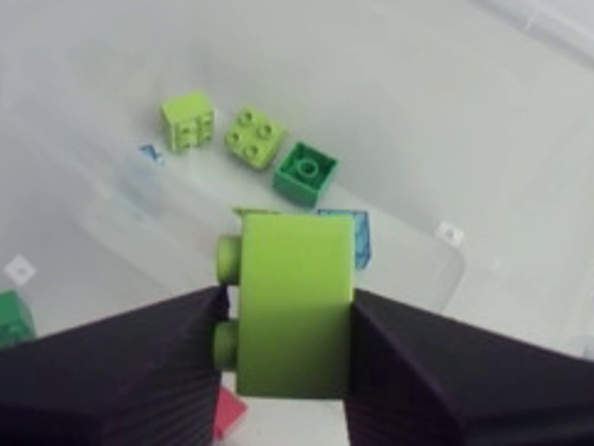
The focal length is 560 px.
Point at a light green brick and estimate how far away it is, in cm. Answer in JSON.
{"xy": [299, 299], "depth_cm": 8.5}
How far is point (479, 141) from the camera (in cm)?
30.0
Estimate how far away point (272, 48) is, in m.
0.344
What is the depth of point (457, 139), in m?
0.308
